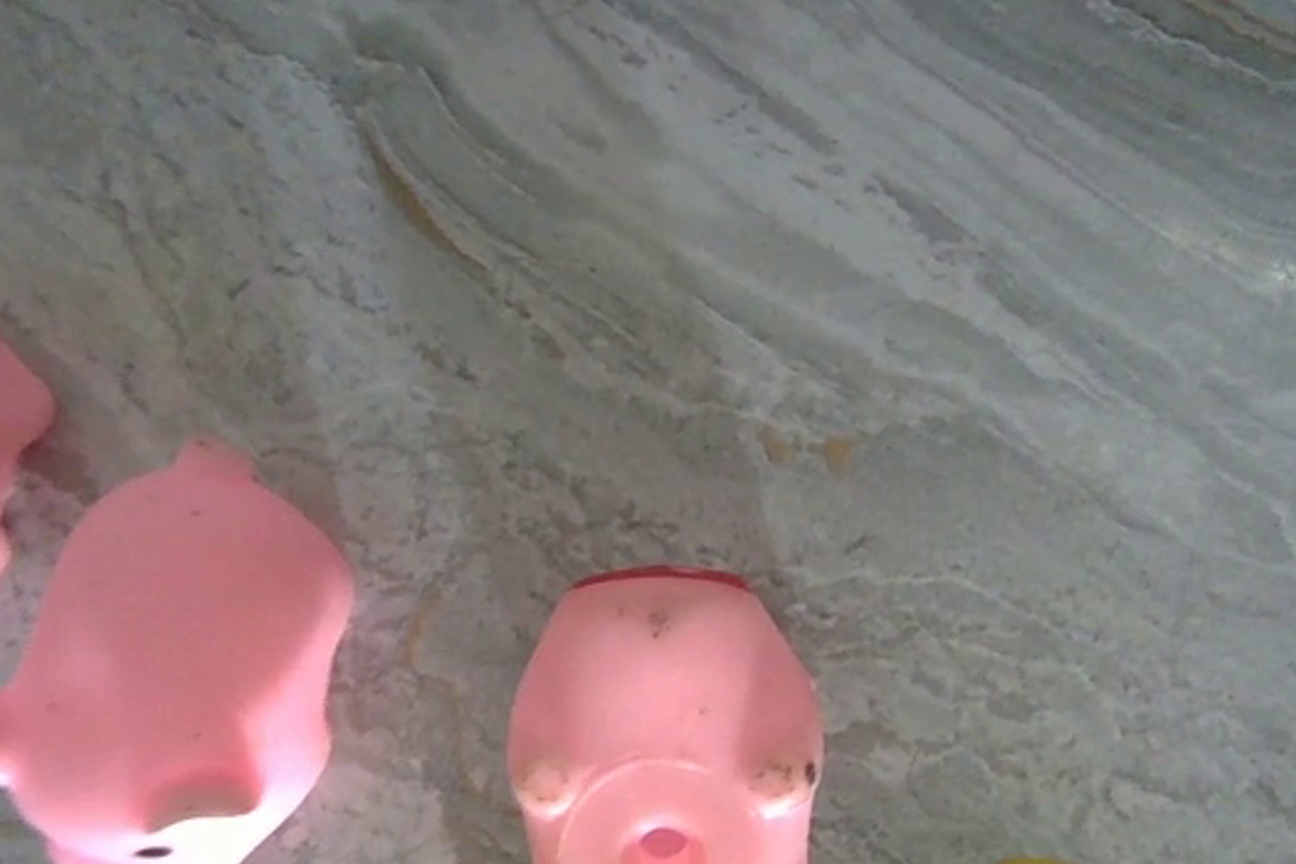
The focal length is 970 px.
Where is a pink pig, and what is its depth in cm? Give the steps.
Pixel: (154, 734)
Opposite edges: (52, 578), (306, 794)
Apparent size = √((306 - 52)² + (794 - 578)²) = 333 px
Physical size ≈ 3.4 cm
Depth = focal length × physical size / apparent size = 970 × 3.4 / 333 = 9.9 cm
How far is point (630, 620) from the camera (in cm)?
9.5
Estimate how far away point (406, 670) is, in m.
0.119
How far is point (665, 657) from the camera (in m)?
0.094
